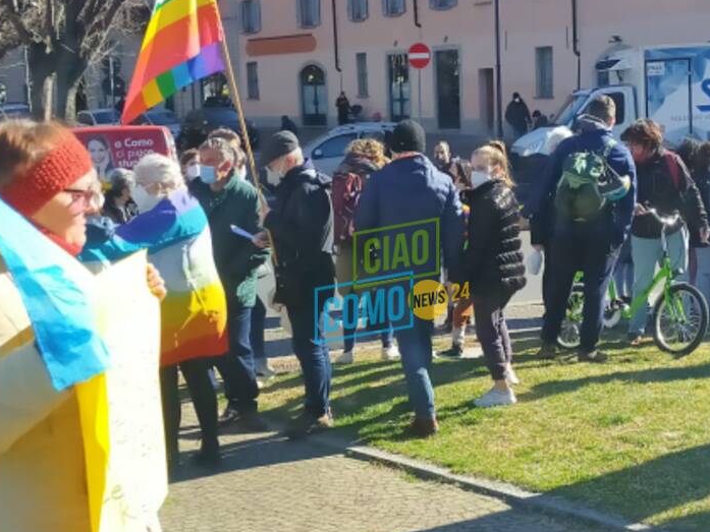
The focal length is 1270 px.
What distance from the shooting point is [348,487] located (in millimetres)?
7100

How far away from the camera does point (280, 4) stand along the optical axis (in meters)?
57.1

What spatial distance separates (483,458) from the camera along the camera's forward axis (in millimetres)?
7273

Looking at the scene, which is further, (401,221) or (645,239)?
(645,239)

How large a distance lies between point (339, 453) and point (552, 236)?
9.47ft

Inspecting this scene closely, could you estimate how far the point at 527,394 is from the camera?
8.76 m

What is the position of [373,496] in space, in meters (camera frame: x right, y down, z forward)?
(0.10, 1.25, 6.88)

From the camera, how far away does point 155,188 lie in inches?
262

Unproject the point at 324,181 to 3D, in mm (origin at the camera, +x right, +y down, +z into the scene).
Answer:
(-201, -557, 8392)

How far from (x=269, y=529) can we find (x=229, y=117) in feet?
114

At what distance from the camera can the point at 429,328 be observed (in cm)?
799

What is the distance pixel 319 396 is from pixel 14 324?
565cm

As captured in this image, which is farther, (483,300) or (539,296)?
(539,296)

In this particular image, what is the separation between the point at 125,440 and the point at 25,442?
205 millimetres

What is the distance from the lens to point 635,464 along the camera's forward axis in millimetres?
6898

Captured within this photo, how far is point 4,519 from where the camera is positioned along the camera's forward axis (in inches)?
105

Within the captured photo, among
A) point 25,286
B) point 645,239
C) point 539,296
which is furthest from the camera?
point 539,296

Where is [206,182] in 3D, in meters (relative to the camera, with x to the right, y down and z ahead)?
(-1.01, -0.57, 8.71)

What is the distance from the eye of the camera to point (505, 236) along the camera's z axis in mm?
8250

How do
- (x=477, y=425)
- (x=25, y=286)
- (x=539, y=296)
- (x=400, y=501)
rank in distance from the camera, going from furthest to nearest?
(x=539, y=296)
(x=477, y=425)
(x=400, y=501)
(x=25, y=286)

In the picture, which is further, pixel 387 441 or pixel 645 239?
pixel 645 239

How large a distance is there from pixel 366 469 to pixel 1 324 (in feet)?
16.3

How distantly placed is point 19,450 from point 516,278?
19.6 ft
